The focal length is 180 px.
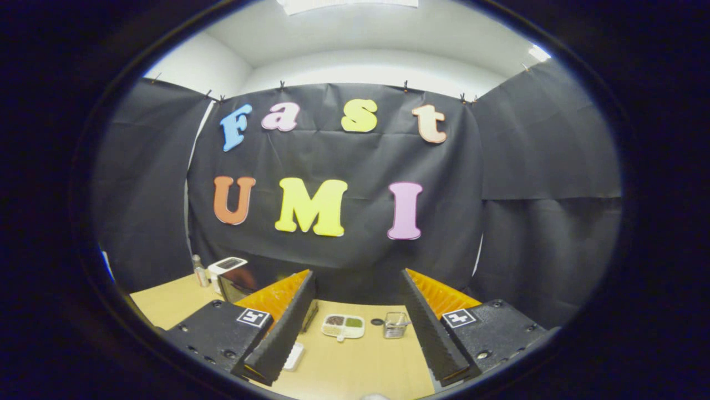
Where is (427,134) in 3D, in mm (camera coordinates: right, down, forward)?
(352, -410, 823)

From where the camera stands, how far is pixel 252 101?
88.4 cm

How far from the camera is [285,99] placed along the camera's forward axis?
34.45 inches

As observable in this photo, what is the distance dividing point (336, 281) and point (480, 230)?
782 mm

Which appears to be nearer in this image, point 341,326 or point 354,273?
point 341,326

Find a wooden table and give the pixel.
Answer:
[360,366]

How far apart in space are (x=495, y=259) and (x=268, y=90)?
5.794 feet

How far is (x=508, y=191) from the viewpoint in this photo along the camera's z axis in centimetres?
57.6

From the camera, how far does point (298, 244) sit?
2.710 feet

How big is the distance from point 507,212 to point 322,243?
0.877 meters

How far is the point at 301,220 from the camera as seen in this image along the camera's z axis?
843 mm

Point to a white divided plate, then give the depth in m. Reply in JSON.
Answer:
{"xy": [343, 325], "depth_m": 0.519}

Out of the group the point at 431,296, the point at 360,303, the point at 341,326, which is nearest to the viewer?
the point at 431,296

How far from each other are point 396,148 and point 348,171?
276 mm

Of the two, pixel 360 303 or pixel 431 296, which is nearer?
pixel 431 296

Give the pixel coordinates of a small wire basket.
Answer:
(395, 324)

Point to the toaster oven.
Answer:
(237, 284)

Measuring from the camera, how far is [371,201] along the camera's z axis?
83.7 centimetres

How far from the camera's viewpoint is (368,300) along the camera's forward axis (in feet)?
2.553

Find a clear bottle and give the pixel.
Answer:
[198, 270]

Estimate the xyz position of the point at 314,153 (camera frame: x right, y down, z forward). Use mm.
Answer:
(-232, -291, 866)

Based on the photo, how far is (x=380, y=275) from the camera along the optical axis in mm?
791
